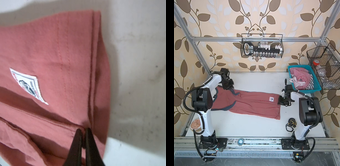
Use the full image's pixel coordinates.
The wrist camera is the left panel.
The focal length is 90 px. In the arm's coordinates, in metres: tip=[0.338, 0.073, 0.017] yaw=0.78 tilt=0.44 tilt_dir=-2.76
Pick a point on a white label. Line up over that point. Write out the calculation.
White label: pixel (29, 86)
Going straight down, the gripper lands at: (81, 134)
Offset right in the image ≈ -0.062 m
Offset up in the image ≈ 0.041 m
Image right, in the arm's axes = (cos(yaw), sin(yaw)) = (cos(0.78), sin(0.78)) = (0.711, 0.703)
Image up, in the arm's axes = (-sin(yaw), cos(yaw)) = (-0.703, 0.711)
Move = offset right × image right + offset up × image up = -0.062 × (0.711, 0.703) + 0.041 × (-0.703, 0.711) = (-0.073, -0.014) m
Goal = tip + move = (0.338, 0.073) + (-0.073, -0.014) = (0.265, 0.059) m
Distance to move = √((-0.073)² + (-0.014)²) = 0.074 m
Lined up before moving (within 0.02 m)? 0.074 ≥ 0.02, so no
